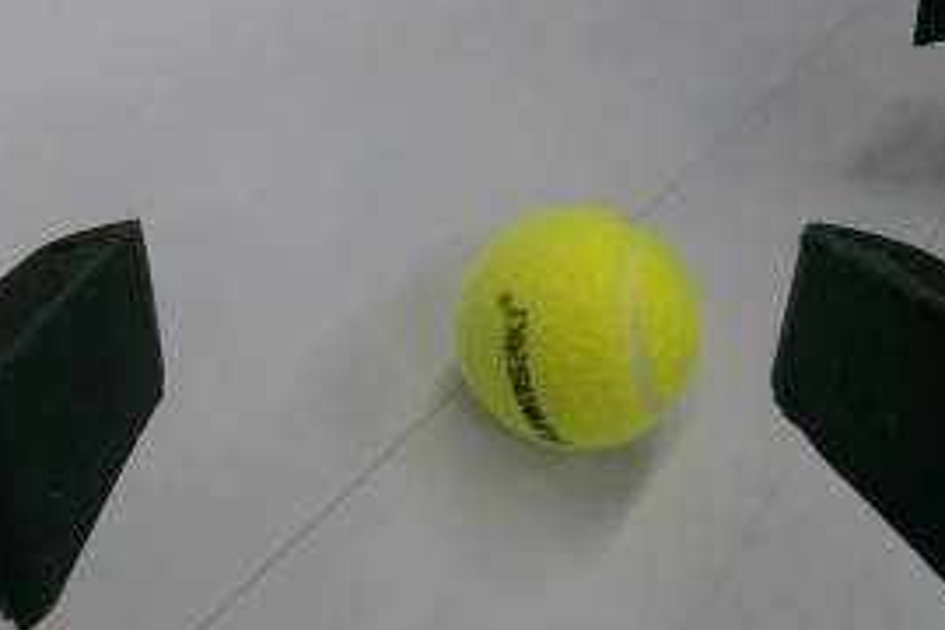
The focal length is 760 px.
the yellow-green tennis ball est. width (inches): 2.4
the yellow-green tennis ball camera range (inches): 7.3
